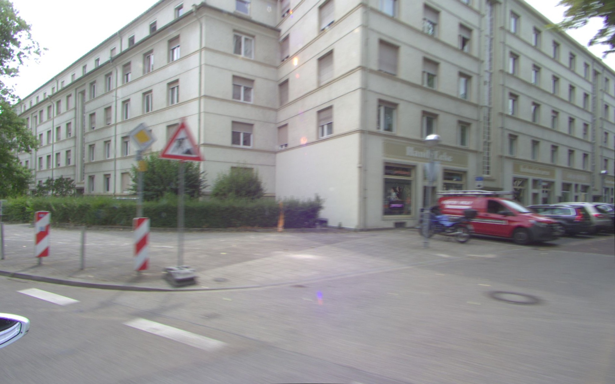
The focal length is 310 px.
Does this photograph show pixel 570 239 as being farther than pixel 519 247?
Yes

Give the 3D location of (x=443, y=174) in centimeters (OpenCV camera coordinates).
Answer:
(826, -135, 1913)

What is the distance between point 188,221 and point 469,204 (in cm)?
1263

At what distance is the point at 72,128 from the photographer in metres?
35.9

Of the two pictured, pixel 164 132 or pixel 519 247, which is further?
pixel 164 132

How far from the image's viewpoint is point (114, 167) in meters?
28.4

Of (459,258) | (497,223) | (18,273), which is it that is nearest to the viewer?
(18,273)

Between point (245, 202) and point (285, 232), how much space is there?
2187 millimetres

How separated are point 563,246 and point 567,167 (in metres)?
22.3

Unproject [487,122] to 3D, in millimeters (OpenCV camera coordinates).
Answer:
(12798, -5155, 22438)

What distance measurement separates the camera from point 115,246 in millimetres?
9770

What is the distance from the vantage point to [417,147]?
17752mm

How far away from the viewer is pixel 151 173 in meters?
15.7

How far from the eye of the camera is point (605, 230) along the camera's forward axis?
1628 cm

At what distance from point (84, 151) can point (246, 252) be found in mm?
34609

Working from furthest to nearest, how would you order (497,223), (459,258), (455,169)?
1. (455,169)
2. (497,223)
3. (459,258)

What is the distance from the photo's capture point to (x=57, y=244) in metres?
10.2

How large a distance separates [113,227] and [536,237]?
1798 cm

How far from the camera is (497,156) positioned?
22.8 meters

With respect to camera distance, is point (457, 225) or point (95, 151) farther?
point (95, 151)

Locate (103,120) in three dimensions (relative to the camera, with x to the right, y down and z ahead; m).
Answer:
(-19.50, -7.12, 30.08)

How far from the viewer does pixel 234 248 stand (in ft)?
30.8

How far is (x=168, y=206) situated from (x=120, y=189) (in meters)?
17.3
